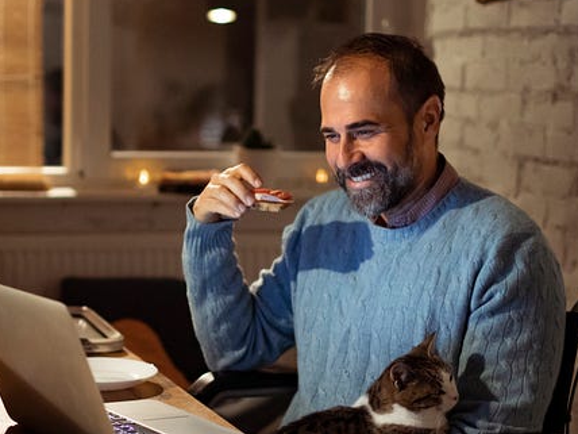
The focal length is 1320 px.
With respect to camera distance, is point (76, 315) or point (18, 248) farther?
point (18, 248)

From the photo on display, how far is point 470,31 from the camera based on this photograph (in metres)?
3.89

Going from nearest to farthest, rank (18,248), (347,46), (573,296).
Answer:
(347,46), (573,296), (18,248)

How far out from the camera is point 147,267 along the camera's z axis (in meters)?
4.05

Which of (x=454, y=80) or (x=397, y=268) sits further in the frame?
(x=454, y=80)

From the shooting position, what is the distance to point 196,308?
2.40 metres

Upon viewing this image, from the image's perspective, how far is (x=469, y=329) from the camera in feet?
6.74

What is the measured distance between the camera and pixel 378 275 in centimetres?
226

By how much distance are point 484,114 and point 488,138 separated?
77mm

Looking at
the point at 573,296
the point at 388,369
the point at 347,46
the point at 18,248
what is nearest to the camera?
the point at 388,369

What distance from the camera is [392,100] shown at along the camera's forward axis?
7.34ft

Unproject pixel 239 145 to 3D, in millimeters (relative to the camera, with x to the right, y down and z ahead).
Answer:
(-159, -229, 4236)

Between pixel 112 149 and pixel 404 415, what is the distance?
2486 millimetres

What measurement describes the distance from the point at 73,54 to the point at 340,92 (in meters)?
2.06

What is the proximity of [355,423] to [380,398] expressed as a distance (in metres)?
0.07

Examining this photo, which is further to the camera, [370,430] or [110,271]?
[110,271]

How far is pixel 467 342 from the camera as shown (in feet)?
6.69

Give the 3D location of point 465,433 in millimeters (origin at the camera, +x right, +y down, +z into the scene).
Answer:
(258, 318, 1952)

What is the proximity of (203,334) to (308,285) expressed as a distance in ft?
0.71

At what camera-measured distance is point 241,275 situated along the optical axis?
243 cm

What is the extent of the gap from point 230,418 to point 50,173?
2052 mm

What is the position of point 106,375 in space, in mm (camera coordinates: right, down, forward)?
(-280, 242, 2003)

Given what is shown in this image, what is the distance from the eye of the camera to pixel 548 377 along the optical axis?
2000 mm
